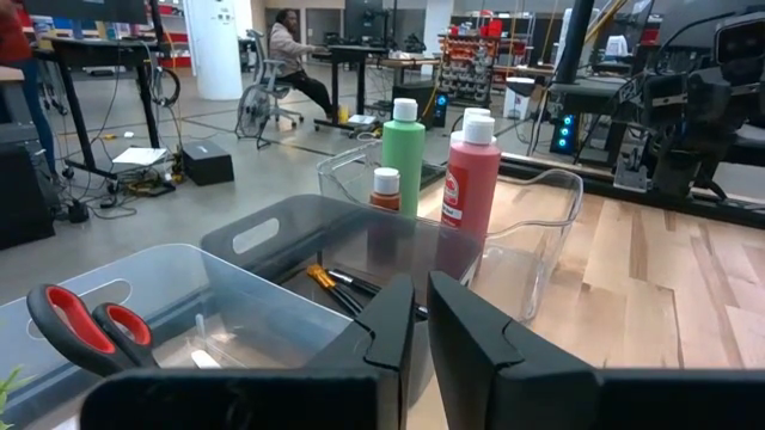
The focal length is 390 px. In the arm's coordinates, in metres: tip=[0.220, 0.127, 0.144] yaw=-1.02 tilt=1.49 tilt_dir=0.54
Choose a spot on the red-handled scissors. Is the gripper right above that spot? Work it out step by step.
Red-handled scissors: at (91, 341)
Going straight down, the gripper lands: below the image
Offset right in the image: about -0.170 m
Offset up in the image: about 0.071 m
Image right, in the arm's axes = (cos(yaw), sin(yaw)) = (cos(-1.02), sin(-1.02)) = (0.523, -0.852)
Image up, in the arm's axes = (-sin(yaw), cos(yaw)) = (0.852, 0.523)
Move = offset right * image right + offset up * image up = -0.170 * (0.523, -0.852) + 0.071 * (0.852, 0.523) = (-0.028, 0.182) m
New position = tip + move = (0.220, 0.127) + (-0.028, 0.182) = (0.192, 0.309) m
Length of the move = sqrt((-0.028)^2 + 0.182^2) = 0.184 m
Lined up (within 0.02 m)? 0.184 >= 0.02, so no
